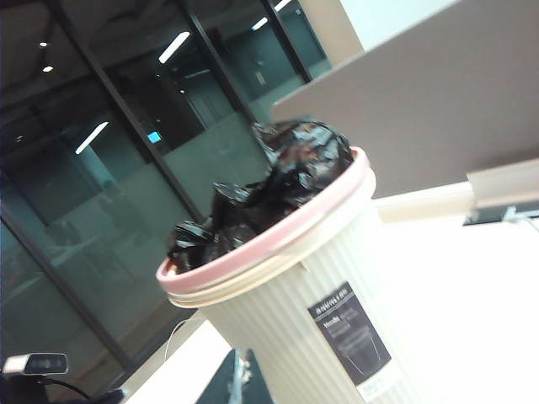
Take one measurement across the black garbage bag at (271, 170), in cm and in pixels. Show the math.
Real span ≈ 21.6 cm
Edges: (168, 250), (329, 126)
Span in the image = √((329 - 168)² + (250 - 126)²) = 203 px
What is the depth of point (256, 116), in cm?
386.4
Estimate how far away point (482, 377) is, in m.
0.41
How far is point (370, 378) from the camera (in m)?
0.36
